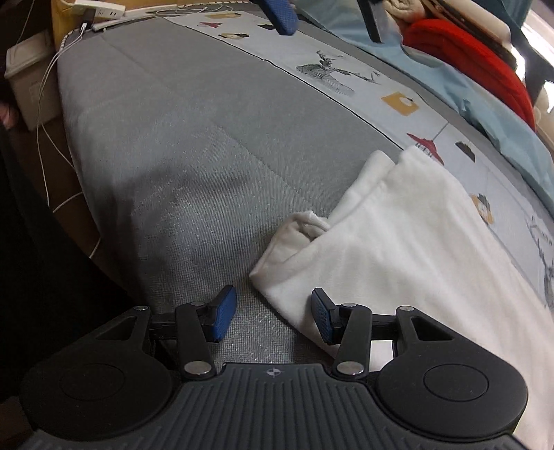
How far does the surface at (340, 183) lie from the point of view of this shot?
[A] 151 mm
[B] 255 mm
B
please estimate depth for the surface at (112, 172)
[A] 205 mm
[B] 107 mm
A
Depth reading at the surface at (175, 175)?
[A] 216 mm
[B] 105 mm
A
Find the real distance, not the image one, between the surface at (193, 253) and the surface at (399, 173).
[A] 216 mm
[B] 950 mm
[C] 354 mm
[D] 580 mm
A
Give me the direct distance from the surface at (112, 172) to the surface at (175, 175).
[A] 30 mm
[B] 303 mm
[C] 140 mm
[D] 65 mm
D
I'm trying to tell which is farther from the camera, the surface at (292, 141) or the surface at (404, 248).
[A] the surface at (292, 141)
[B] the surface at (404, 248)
A
